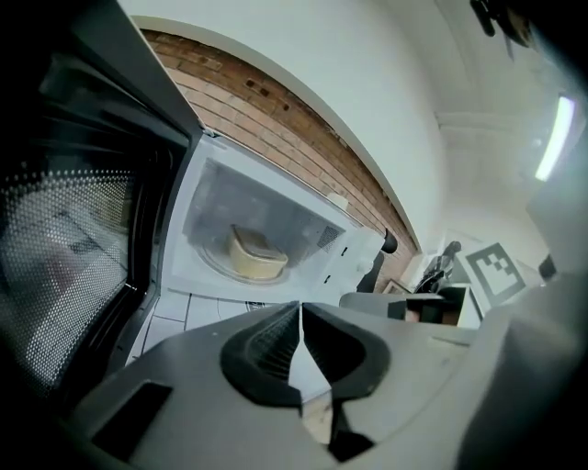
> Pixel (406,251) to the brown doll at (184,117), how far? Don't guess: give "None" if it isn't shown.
None
